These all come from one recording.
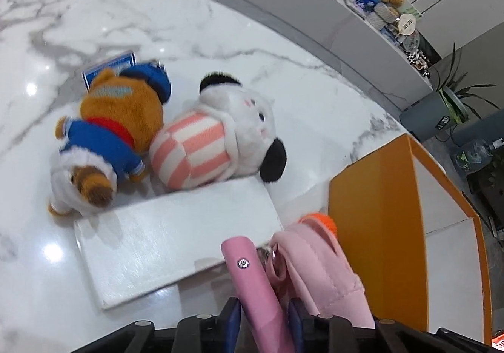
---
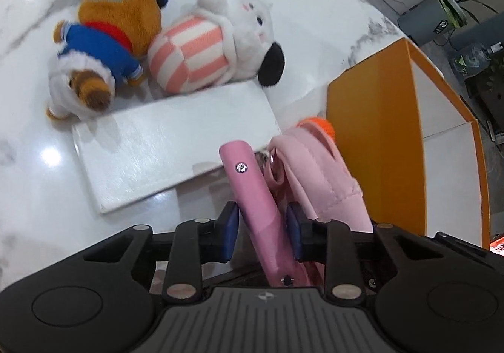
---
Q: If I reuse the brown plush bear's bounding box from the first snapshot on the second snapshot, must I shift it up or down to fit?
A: Up
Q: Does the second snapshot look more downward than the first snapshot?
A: Yes
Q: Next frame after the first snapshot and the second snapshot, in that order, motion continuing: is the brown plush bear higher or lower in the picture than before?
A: Higher
